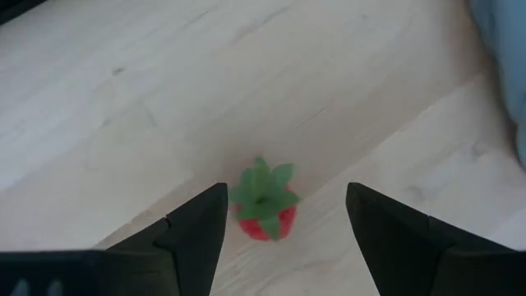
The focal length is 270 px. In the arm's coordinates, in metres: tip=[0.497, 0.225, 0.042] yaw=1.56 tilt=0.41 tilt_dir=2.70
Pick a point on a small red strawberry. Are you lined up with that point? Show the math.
Small red strawberry: pixel (265, 208)
Spot straight below the gripper: (274, 188)
Gap right in the image ≈ -0.006 m
Gap up in the image ≈ -0.010 m
Image right, in the arm's axes = (cos(yaw), sin(yaw)) = (cos(1.56), sin(1.56)) = (0.011, 1.000)
Image up, in the arm's axes = (-sin(yaw), cos(yaw)) = (-1.000, 0.011)
Move = gap right · image right + gap up · image up = -0.006 · (0.011, 1.000) + (-0.010) · (-1.000, 0.011) = (0.010, -0.006) m
New position = tip + move = (0.497, 0.225) + (0.010, -0.006) = (0.507, 0.219) m
Distance to move = √(0.010² + (-0.006)²) = 0.012 m
Lined up (within 0.02 m)? 0.012 < 0.02, so yes
